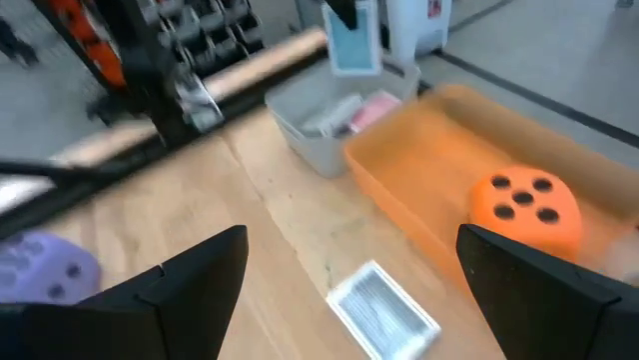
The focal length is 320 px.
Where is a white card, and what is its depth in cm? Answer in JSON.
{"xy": [384, 302], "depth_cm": 31.4}
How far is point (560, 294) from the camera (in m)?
0.07
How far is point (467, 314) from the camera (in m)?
0.31
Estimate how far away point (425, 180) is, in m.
0.41
